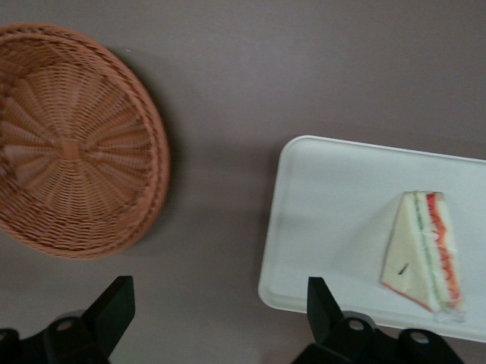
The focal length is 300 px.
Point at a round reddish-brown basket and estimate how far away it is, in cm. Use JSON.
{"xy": [85, 149], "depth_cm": 39.9}
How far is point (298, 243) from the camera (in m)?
0.426
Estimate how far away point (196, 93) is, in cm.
37.9
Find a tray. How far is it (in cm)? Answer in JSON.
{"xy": [339, 189], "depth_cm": 39.8}
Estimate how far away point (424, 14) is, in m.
0.333
